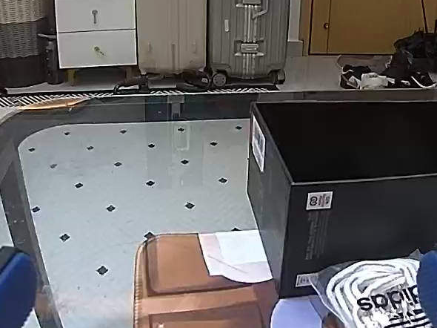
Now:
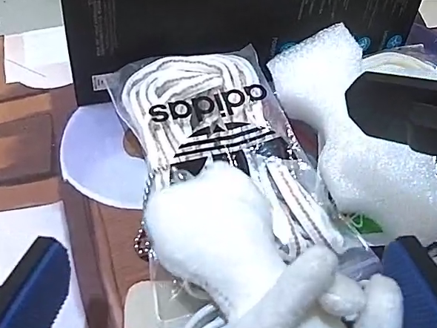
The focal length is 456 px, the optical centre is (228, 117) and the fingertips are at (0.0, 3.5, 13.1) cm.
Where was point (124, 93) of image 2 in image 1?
[329, 288]
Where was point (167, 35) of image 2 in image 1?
[358, 244]
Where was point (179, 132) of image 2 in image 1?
[381, 317]
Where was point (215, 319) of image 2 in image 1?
out of view
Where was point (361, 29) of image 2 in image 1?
out of view
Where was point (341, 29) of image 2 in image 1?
out of view
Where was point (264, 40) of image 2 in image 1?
[428, 245]
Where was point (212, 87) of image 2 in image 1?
[400, 284]
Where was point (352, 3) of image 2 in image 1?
out of view
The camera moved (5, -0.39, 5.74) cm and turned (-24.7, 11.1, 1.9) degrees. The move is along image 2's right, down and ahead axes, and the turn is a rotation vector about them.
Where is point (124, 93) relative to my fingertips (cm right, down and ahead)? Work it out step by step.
Same point in image 1: (329, 288)
Lens distortion: too large to triangulate
Depth by eye ≈ 18.1 cm
Right of the camera = (x − centre x) × depth / focal length = (124 − 228) × 18.1 / 456 = -4.1 cm
Down from the camera = (y − centre y) × depth / focal length = (93 − 117) × 18.1 / 456 = -1.0 cm
Offset = (right, down, depth) − fingertips = (-4.1, -1.0, 18.1) − (0.0, 3.5, 13.1) = (-4.1, -4.5, 5.0) cm
Would the fingertips close on that exact spot? no
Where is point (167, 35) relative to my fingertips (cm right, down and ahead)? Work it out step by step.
Same point in image 1: (358, 244)
Lens distortion: too large to triangulate
Depth by eye ≈ 18.9 cm
Right of the camera = (x − centre x) × depth / focal length = (167 − 228) × 18.9 / 456 = -2.5 cm
Down from the camera = (y − centre y) × depth / focal length = (35 − 117) × 18.9 / 456 = -3.4 cm
Offset = (right, down, depth) − fingertips = (-2.5, -3.4, 18.9) − (0.0, 3.5, 13.1) = (-2.5, -6.9, 5.8) cm
Would the fingertips close on that exact spot? no
